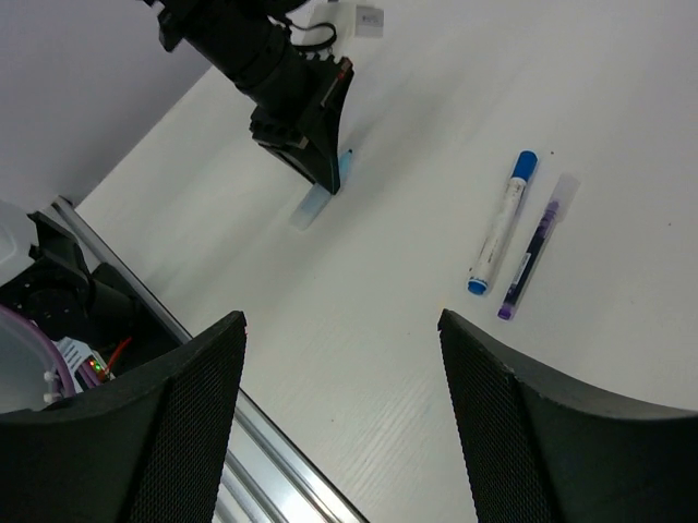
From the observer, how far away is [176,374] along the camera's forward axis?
91 millimetres

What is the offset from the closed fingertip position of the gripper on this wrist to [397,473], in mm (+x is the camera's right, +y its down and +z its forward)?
(39, 134, 163)

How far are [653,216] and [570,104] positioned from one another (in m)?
0.140

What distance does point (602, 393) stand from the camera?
0.081 metres

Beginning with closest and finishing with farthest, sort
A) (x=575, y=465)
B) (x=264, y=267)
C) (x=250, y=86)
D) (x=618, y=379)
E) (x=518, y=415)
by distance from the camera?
(x=575, y=465) → (x=518, y=415) → (x=618, y=379) → (x=250, y=86) → (x=264, y=267)

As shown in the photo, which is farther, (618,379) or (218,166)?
(218,166)

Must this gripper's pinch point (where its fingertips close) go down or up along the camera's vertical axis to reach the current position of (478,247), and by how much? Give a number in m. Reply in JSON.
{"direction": "up", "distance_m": 0.034}

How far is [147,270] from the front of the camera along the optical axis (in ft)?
1.665

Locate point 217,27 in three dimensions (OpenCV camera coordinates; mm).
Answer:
(-93, -169, 305)

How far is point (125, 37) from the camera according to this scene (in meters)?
0.626

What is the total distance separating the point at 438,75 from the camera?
48.4 centimetres

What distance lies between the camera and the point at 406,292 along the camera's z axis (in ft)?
1.233

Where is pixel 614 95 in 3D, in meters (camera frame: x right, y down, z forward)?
(0.249, -0.156, 0.393)

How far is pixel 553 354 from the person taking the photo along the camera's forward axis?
31.2cm

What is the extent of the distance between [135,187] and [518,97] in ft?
1.649

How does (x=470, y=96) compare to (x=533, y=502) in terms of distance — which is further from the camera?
(x=470, y=96)

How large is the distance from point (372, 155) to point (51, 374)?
17.16 inches

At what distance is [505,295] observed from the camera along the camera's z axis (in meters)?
0.343

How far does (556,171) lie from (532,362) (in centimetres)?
33.2

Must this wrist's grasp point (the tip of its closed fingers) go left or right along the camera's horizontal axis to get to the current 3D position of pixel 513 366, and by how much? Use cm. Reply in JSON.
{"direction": "right", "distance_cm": 3.9}

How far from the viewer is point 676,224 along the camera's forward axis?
0.323 metres

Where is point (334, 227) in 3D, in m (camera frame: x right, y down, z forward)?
(-0.013, -0.036, 0.437)

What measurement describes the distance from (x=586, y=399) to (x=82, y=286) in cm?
41.7

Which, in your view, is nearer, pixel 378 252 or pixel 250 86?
pixel 250 86

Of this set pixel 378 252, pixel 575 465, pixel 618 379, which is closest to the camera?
pixel 575 465

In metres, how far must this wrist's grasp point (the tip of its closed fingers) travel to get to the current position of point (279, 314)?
0.272

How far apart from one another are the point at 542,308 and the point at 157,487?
31.2 centimetres
